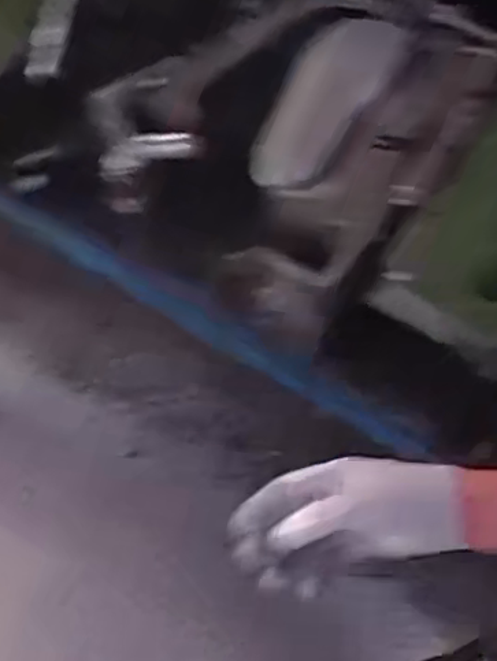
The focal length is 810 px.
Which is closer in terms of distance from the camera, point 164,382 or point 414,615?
point 414,615

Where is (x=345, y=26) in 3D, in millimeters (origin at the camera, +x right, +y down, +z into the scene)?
(106, -328, 904)

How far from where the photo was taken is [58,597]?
1404 mm

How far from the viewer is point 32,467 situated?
1496mm

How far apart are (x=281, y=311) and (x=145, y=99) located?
27.3 centimetres

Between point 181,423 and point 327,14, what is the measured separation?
33.01 inches

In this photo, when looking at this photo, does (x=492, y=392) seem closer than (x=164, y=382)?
Yes

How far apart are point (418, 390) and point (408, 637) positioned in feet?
2.396

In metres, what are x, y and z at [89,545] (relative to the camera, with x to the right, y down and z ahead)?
(-0.285, 0.386, 1.444)

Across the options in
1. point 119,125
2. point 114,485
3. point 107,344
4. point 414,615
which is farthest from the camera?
point 107,344

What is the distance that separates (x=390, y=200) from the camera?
78.5 cm

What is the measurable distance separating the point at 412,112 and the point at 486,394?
298mm

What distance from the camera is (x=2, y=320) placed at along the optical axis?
1.635m

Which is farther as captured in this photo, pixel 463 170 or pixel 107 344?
pixel 107 344

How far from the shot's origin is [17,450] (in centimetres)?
150.5

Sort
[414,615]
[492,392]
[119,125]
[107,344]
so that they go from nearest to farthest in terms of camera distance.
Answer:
1. [492,392]
2. [119,125]
3. [414,615]
4. [107,344]

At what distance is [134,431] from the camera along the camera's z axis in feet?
5.026

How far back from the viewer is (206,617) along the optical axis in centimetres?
138.9

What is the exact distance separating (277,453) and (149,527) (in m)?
0.271

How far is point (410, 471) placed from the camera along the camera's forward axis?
0.539m

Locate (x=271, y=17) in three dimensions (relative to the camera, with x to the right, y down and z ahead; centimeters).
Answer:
(2.6, -33.6, 90.3)

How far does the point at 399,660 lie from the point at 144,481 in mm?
555

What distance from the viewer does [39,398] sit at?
1558 millimetres
